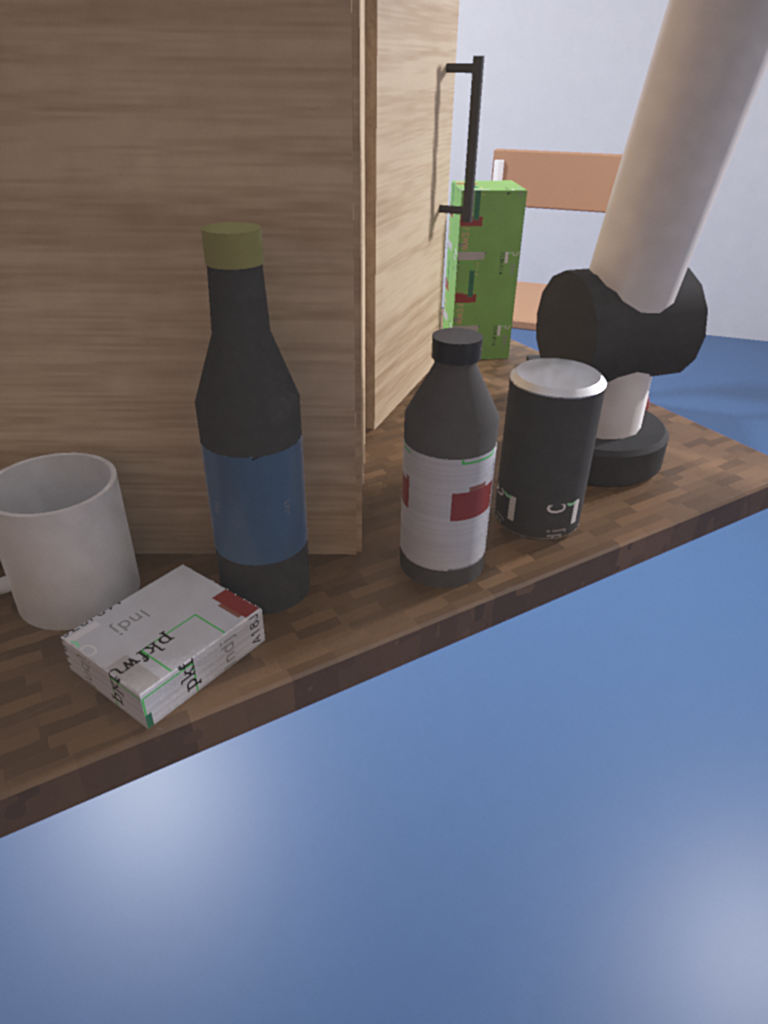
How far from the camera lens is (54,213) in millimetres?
386

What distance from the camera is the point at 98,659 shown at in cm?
38.3

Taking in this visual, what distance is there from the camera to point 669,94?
44.3 cm

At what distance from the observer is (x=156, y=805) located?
3.918 ft

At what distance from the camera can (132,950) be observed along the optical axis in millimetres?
1000

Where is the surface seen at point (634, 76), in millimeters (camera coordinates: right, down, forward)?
(1037, -1803, 2908)

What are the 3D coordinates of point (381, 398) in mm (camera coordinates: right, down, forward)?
(-2, -110, 680)

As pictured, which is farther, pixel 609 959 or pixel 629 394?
pixel 609 959

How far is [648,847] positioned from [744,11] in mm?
1135

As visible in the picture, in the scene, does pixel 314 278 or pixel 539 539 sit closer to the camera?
pixel 314 278

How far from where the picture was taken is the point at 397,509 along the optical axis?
0.565 meters

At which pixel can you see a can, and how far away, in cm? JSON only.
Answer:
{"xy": [547, 447], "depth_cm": 48.5}

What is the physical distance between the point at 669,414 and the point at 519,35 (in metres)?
2.946

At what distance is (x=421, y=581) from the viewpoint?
19.03 inches

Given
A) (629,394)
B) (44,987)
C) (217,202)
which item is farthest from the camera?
(44,987)

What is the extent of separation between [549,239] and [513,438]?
3.166m

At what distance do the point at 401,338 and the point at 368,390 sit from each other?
76mm

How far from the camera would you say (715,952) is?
39.68 inches
